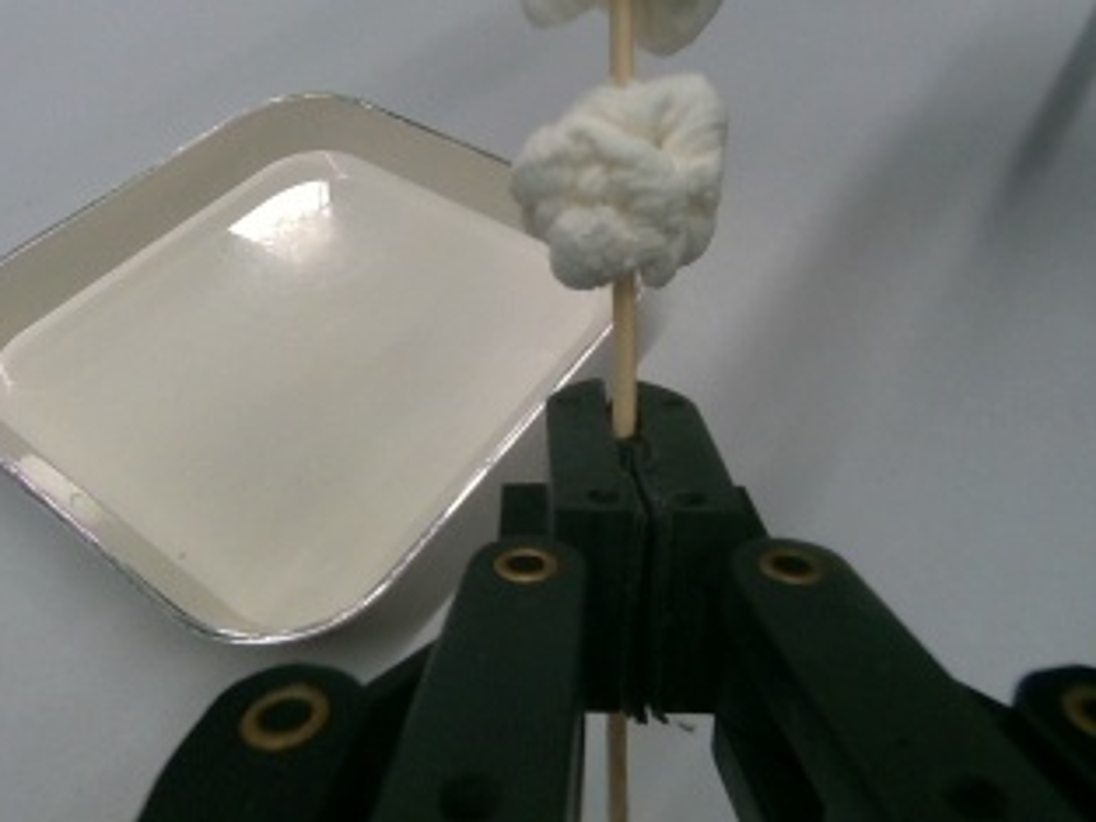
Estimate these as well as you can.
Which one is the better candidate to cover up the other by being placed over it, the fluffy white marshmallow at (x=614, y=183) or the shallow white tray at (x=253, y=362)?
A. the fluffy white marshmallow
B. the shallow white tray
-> B
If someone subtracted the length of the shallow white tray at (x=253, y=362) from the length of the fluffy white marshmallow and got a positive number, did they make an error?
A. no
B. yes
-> B
